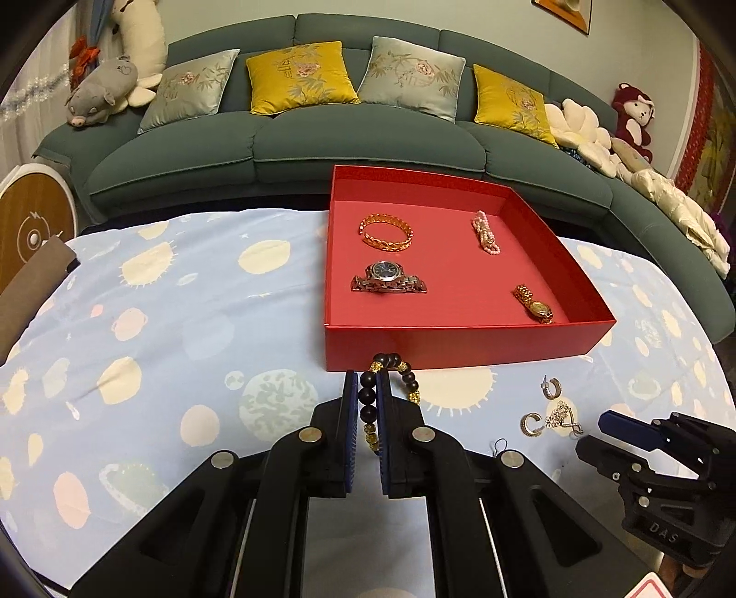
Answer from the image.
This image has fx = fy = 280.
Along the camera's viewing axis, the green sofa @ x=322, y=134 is 688 mm out.
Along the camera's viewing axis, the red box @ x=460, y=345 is 172 mm out.
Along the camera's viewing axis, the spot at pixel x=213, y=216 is 294 mm out.
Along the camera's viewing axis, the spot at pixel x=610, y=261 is 345 mm out.
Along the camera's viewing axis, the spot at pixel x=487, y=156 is 760 mm out.
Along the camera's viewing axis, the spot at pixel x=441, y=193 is 338 mm out.
